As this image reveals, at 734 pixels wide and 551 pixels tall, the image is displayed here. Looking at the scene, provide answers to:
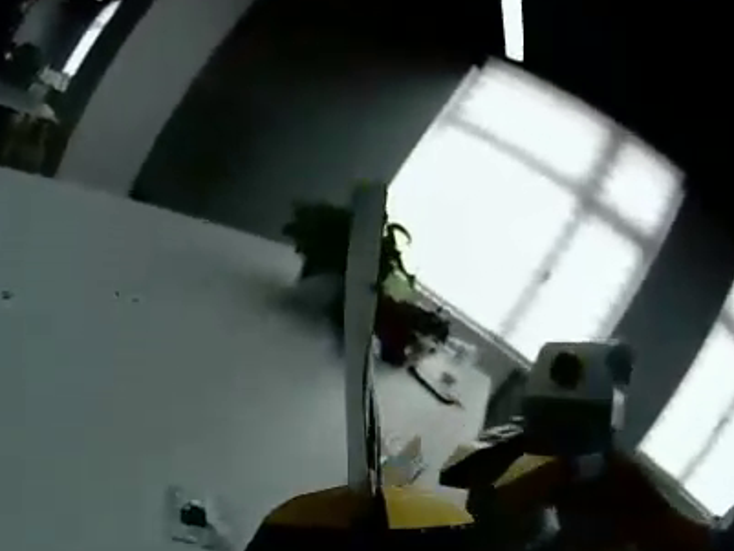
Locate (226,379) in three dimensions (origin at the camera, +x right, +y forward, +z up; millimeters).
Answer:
(-198, 506, -143)

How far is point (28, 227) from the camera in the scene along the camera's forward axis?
481 millimetres

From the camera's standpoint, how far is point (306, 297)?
1.171 metres

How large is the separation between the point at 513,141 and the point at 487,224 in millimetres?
625

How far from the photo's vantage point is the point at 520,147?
7.847 ft

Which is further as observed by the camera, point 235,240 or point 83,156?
point 83,156

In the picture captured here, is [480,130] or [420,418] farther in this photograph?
[480,130]

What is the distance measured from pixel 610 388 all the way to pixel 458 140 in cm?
255.0

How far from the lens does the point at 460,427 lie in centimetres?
90.4

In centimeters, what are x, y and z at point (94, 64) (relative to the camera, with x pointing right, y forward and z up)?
(-177.4, 182.5, 147.7)

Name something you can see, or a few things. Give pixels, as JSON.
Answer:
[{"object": "white table", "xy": [8, 383]}, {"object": "flat pouch", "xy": [365, 346]}]

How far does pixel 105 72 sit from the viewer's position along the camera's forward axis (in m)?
1.778

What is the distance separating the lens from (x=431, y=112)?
255.4 centimetres

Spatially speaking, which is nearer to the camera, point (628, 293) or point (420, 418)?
point (420, 418)

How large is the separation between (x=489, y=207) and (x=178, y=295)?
2.157m

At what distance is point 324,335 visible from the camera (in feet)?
3.106

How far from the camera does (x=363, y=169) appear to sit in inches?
103.86

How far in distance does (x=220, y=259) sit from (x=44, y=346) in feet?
2.348
